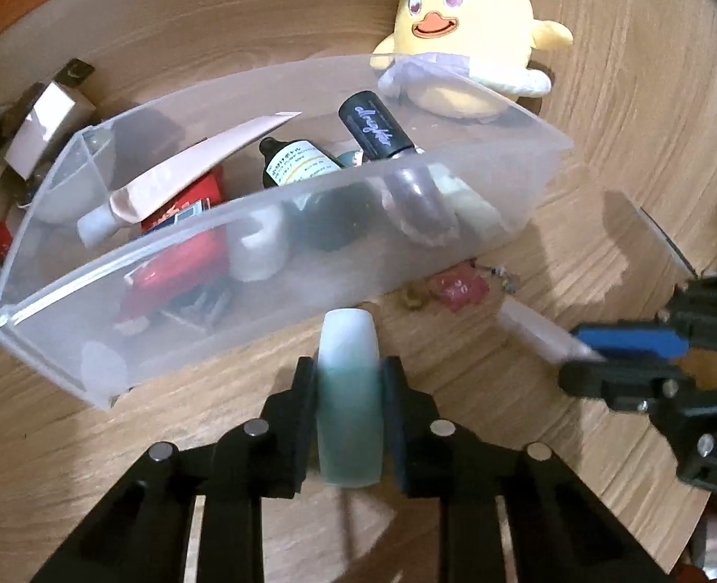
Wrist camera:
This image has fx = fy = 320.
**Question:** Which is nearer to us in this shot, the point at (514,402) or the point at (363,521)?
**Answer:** point at (363,521)

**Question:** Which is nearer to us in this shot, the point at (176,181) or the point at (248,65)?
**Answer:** point at (176,181)

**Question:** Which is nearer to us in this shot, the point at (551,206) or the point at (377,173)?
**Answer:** point at (377,173)

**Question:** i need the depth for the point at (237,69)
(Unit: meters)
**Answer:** 0.242

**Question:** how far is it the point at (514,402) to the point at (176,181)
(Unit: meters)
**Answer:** 0.199

